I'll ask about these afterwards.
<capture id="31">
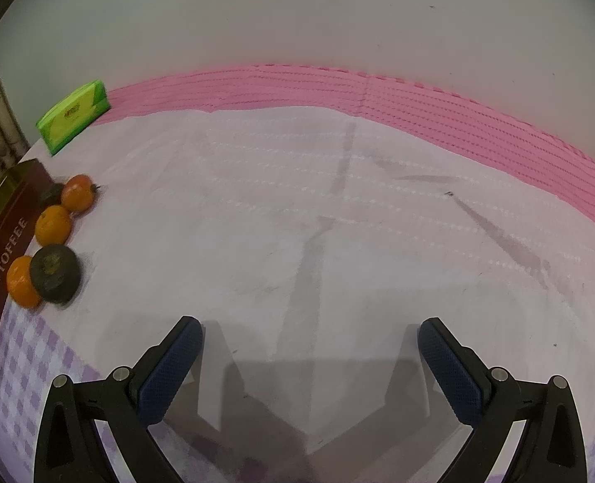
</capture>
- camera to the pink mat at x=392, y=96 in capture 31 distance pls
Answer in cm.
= 23.8
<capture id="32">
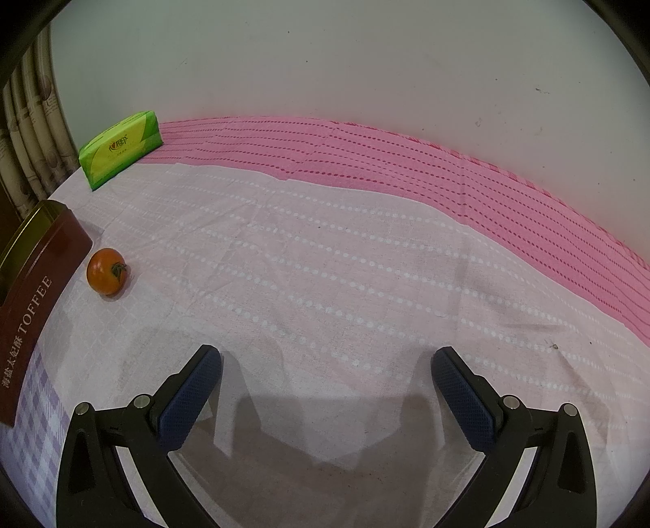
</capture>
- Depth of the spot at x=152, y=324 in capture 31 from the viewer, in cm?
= 11.1
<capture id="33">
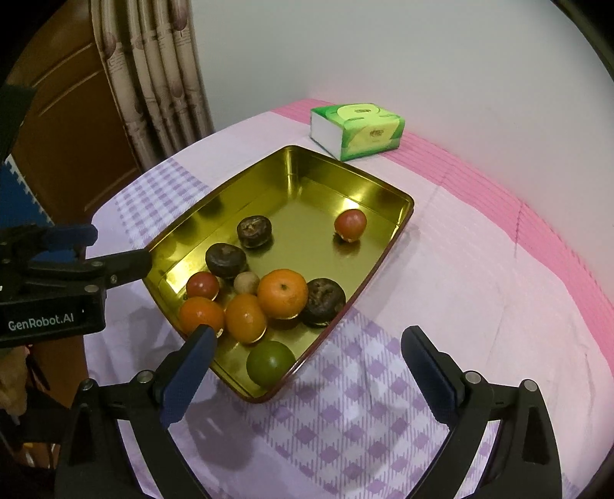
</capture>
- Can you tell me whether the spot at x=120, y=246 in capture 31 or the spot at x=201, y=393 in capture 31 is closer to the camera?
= spot at x=201, y=393 in capture 31
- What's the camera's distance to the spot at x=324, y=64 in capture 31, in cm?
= 28.6
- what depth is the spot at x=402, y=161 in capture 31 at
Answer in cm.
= 16.4
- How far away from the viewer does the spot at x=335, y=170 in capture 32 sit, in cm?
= 19.9
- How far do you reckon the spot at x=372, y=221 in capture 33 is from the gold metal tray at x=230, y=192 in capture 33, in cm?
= 16.4
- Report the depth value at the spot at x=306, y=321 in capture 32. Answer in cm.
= 12.0
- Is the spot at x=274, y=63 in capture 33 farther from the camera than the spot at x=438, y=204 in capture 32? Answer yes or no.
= yes
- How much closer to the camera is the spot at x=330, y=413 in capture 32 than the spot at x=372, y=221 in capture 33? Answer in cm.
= 17.0
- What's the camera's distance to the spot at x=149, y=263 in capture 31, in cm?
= 13.1
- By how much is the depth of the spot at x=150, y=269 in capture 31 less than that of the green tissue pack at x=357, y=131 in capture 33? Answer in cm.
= 17.1
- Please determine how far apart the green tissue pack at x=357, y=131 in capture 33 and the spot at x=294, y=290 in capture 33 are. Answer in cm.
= 26.1
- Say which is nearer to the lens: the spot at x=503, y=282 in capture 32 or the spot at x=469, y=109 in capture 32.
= spot at x=503, y=282 in capture 32
